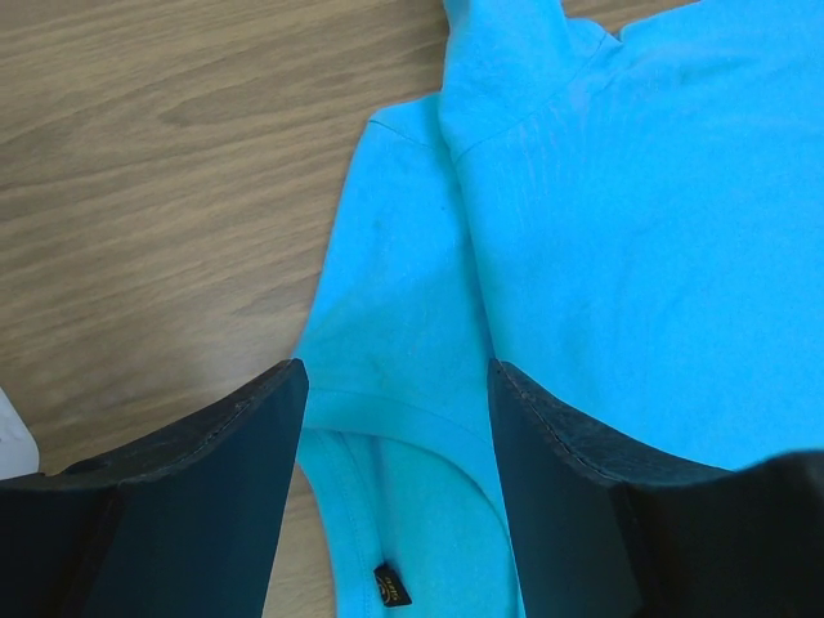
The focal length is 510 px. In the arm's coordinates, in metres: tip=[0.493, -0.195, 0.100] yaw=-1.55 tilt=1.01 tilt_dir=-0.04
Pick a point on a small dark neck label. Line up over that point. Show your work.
Small dark neck label: pixel (393, 592)
Where the gripper would land: (388, 373)
Gap right in the picture ≈ 0.002 m
Gap up in the picture ≈ -0.094 m
Picture right, in the arm's axes = (cos(yaw), sin(yaw)) = (cos(-1.55), sin(-1.55)) = (0.021, -1.000)
Picture up, in the arm's axes = (-sin(yaw), cos(yaw)) = (1.000, 0.021)
Move = gap right × picture right + gap up × picture up = 0.002 × (0.021, -1.000) + (-0.094) × (1.000, 0.021) = (-0.094, -0.004) m
New position = tip + move = (0.493, -0.195) + (-0.094, -0.004) = (0.399, -0.199) m
Distance to move = √((-0.094)² + (-0.004)²) = 0.094 m
Lined up before moving (within 0.02 m)? 0.094 ≥ 0.02, so no
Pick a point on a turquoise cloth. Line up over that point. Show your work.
Turquoise cloth: pixel (596, 215)
Where the gripper would land: (388, 373)
Gap right in the picture ≈ 0.098 m
Gap up in the picture ≈ 0.072 m
Picture right, in the arm's axes = (cos(yaw), sin(yaw)) = (cos(-1.55), sin(-1.55)) = (0.021, -1.000)
Picture up, in the arm's axes = (-sin(yaw), cos(yaw)) = (1.000, 0.021)
Move = gap right × picture right + gap up × picture up = 0.098 × (0.021, -1.000) + 0.072 × (1.000, 0.021) = (0.074, -0.096) m
New position = tip + move = (0.493, -0.195) + (0.074, -0.096) = (0.567, -0.291) m
Distance to move = √(0.074² + (-0.096)²) = 0.121 m
Lined up before moving (within 0.02 m)? 0.121 ≥ 0.02, so no
